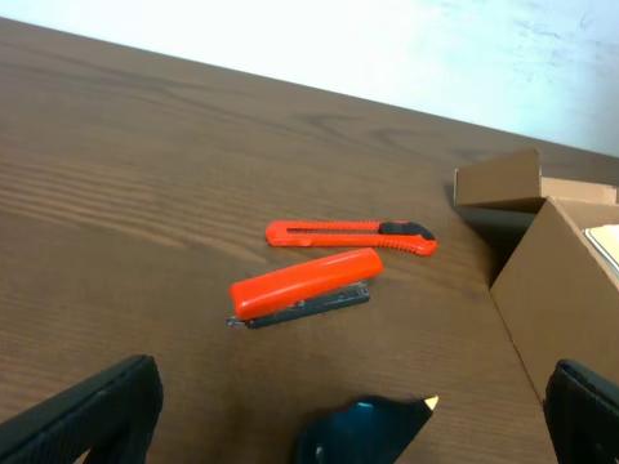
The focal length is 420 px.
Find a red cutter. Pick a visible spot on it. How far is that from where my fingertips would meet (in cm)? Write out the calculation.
Where the fingertips would meet: at (347, 381), depth: about 9.5 cm
Red cutter: at (401, 236), depth: about 36.3 cm
Ahead = object depth - fingertip depth = 36.3 - 9.5 = 26.8 cm
Right of the fingertips: about 4.4 cm
Down from the fingertips: about -3.1 cm
Straight-line distance = sqrt(ahead^2 + right^2 + down^2) = sqrt(26.8^2 + 4.4^2 + (-3.1)^2) = 27.3 cm
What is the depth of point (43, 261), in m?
0.28
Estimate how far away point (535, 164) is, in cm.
30.3
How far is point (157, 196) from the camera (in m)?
0.35
